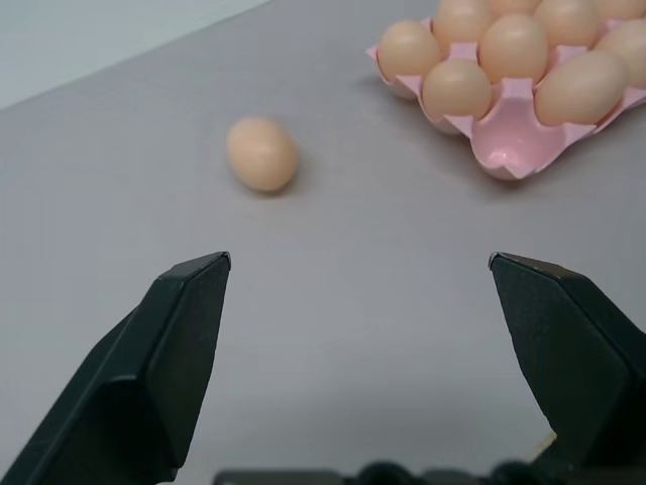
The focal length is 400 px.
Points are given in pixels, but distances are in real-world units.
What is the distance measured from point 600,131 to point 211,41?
11.12 inches

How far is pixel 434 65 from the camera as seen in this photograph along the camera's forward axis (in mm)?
238

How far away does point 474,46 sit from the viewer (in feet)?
0.79

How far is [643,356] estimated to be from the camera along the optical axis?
0.06 metres

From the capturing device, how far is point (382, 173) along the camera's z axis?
234 mm

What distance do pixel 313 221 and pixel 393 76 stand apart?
10.7cm

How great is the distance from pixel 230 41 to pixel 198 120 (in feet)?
0.30

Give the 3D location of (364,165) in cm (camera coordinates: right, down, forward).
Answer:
(2.5, -4.7, 23.8)

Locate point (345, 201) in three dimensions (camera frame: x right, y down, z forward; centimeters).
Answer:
(1.3, -2.4, 22.5)

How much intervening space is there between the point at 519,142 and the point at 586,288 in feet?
0.58

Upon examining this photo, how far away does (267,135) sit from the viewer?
214 millimetres

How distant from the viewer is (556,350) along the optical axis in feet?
0.24

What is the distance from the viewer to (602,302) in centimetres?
7.0

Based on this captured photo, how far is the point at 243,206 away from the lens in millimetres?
225

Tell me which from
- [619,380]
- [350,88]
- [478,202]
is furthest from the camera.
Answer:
[350,88]

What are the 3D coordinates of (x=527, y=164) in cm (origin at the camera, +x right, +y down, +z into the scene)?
(11.4, -4.5, 22.0)

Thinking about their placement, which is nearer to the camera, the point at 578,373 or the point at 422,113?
the point at 578,373

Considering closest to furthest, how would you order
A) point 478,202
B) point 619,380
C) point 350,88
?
point 619,380, point 478,202, point 350,88

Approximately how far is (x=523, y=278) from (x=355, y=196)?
0.14 metres

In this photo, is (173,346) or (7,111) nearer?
(173,346)

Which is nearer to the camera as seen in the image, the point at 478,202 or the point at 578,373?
the point at 578,373

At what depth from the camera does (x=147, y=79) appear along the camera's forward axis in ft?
0.94
